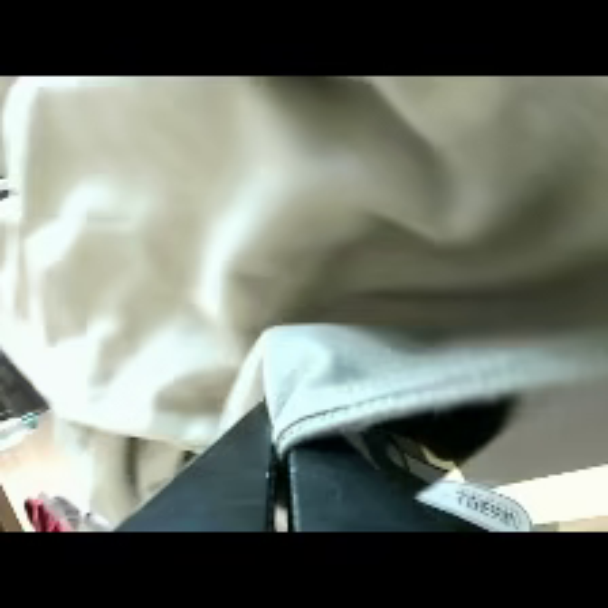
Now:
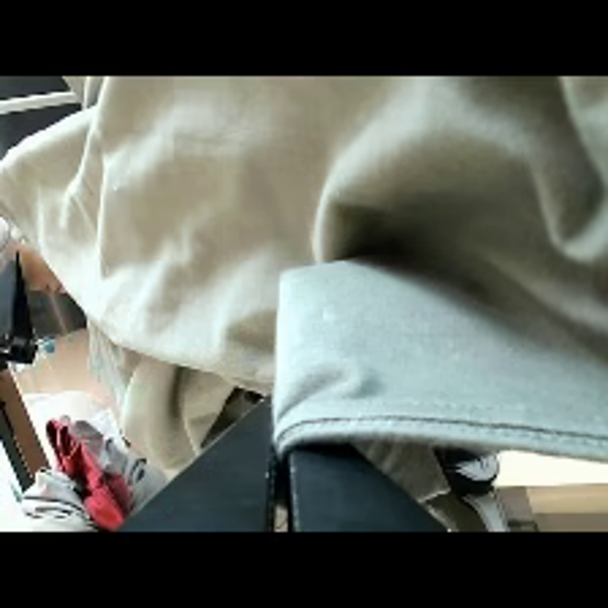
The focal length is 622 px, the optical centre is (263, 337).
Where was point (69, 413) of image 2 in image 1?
[46, 491]
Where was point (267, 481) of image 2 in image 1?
on the gripper
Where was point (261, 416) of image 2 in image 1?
on the gripper
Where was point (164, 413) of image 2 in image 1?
[120, 479]
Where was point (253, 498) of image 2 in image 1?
on the gripper
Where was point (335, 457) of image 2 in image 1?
on the gripper
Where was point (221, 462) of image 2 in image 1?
on the gripper
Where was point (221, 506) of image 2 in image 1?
on the gripper
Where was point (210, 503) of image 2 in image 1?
on the gripper
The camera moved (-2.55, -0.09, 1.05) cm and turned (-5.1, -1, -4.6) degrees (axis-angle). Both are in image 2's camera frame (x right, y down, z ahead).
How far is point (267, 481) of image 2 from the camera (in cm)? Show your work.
In image 1: it moves with the camera, so can't triangulate
Estimated depth ≈ 11.7 cm
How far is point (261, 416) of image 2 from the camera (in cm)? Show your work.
In image 1: it moves with the camera, so can't triangulate
Estimated depth ≈ 14.9 cm
